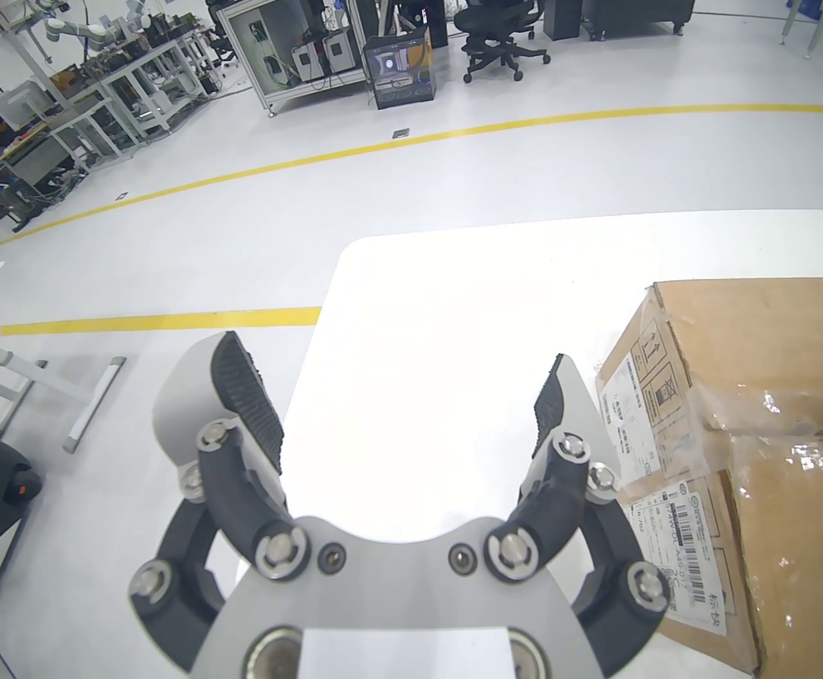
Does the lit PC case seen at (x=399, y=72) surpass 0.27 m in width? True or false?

True.

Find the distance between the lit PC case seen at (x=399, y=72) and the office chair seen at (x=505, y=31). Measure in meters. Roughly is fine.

0.9 m.

